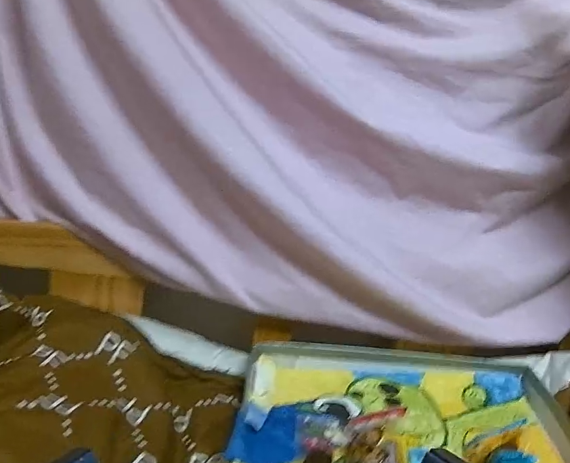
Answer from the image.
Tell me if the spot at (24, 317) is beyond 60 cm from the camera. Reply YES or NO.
NO.

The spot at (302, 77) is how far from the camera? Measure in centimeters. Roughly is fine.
58 cm.

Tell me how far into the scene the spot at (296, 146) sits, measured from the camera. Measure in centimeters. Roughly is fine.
60 cm.

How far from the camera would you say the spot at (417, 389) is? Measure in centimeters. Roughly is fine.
55 cm.

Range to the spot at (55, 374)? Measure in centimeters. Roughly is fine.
41 cm.

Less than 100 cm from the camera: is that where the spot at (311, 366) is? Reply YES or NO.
YES.

